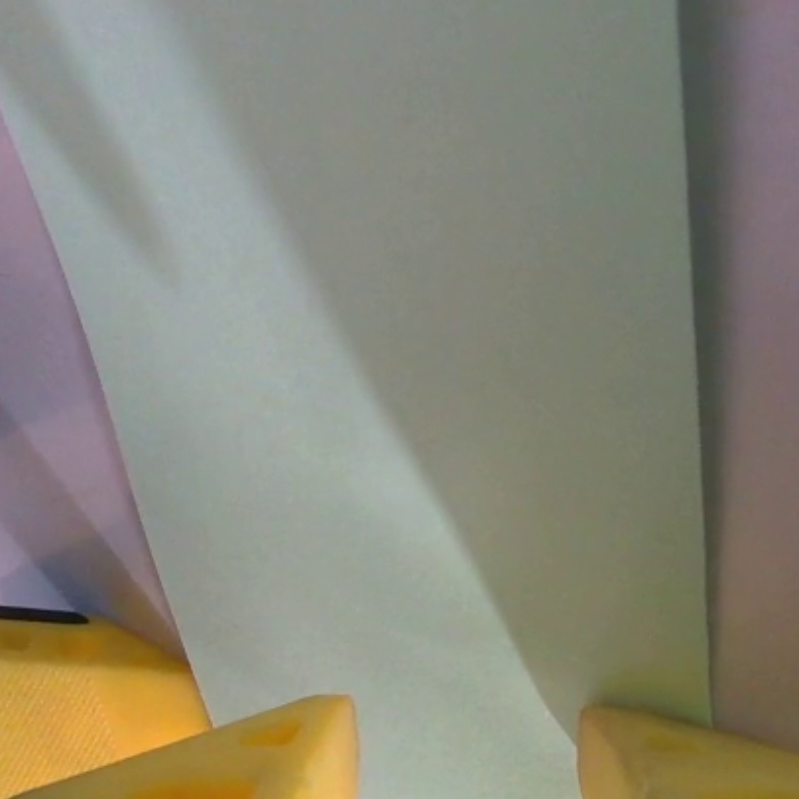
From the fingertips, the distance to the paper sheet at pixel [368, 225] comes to 2.4 inches.
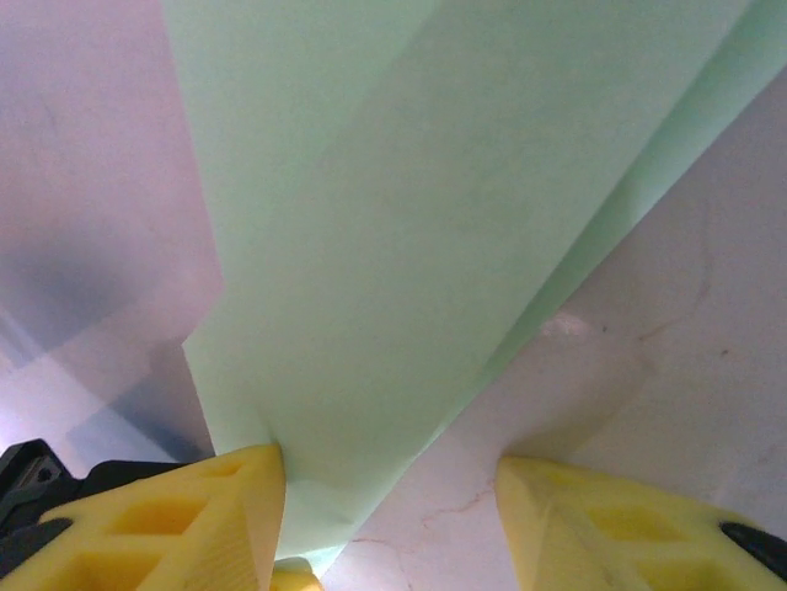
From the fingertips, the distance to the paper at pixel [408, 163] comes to 2.3 inches.
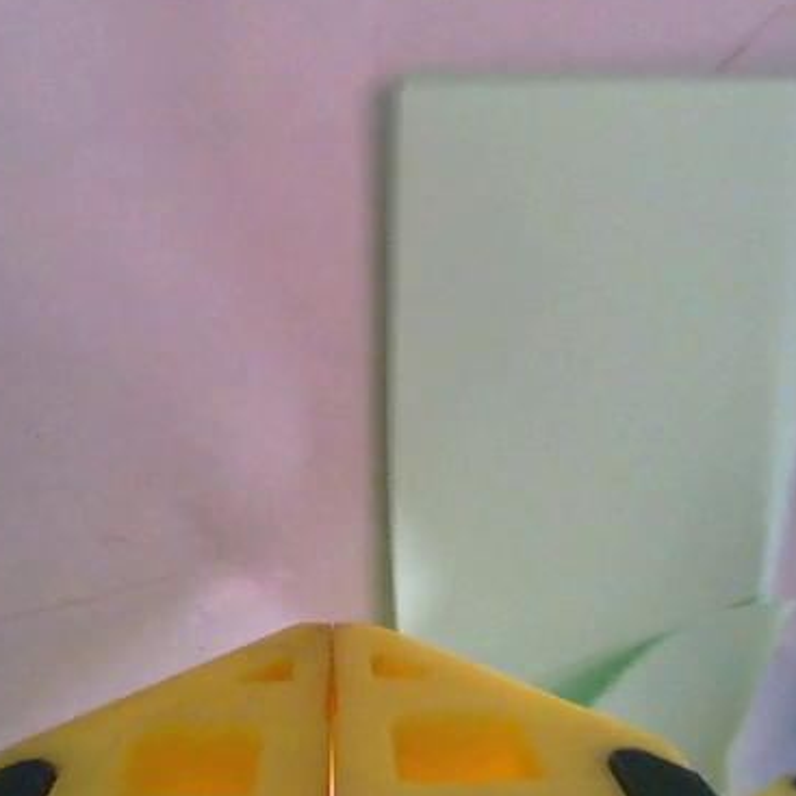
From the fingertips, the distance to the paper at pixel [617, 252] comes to 2.9 inches.
